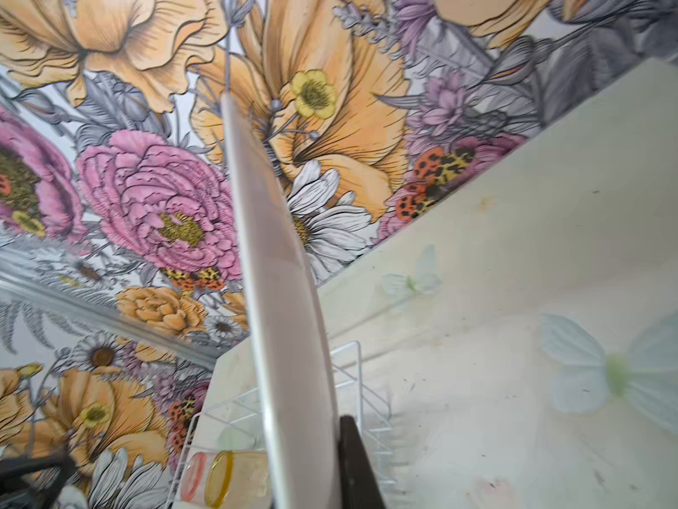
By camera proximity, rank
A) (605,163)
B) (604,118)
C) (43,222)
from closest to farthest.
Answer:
1. (605,163)
2. (604,118)
3. (43,222)

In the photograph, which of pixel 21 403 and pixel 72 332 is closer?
pixel 21 403

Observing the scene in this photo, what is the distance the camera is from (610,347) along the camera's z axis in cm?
23.9

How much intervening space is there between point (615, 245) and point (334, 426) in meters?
0.324

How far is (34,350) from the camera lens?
2.248 ft

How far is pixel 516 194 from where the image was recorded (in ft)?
1.235

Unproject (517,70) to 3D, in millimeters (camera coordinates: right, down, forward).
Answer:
(220, -212, 375)

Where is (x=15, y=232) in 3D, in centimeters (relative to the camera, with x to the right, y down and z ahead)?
(-71.7, -4.7, 60.2)

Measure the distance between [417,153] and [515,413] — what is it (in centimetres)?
34.0

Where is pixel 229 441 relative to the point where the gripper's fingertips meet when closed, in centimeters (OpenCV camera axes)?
(-24.4, 34.1, 52.2)

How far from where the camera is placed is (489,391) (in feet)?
0.938

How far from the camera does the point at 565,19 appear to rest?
342mm

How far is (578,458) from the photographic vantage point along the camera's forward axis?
0.716 feet

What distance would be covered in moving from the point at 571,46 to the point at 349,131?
27.2cm

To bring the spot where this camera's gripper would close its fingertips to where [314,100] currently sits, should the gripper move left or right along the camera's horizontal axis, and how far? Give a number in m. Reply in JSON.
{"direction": "left", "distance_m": 0.030}

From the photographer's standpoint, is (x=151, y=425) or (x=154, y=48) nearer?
(x=154, y=48)

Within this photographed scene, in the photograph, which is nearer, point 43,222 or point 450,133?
point 450,133

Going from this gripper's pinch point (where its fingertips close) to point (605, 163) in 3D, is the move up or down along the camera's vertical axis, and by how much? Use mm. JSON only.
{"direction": "up", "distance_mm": 144}

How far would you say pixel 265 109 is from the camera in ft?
1.349

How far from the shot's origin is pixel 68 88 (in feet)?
1.321

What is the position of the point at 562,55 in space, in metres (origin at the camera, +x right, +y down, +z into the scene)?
(0.266, -0.221, 0.365)

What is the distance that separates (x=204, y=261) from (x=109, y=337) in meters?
0.461

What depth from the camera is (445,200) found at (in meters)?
0.468

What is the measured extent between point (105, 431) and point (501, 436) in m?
0.933

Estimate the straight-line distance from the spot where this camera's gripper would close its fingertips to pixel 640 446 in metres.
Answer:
0.250

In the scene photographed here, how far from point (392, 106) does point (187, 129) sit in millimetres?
308

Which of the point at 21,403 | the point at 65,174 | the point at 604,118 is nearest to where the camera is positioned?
the point at 604,118
